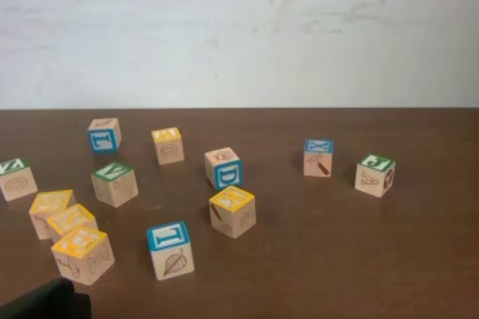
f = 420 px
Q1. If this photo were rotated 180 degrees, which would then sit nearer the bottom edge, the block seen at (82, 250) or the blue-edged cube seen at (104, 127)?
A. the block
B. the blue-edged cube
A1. B. the blue-edged cube

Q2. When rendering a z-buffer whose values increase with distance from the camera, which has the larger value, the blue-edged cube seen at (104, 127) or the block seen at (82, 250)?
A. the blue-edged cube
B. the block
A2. A. the blue-edged cube

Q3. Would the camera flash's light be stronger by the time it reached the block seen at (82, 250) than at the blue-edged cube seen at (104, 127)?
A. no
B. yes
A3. B. yes

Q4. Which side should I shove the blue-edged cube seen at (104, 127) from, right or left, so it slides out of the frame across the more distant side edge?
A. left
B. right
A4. A. left

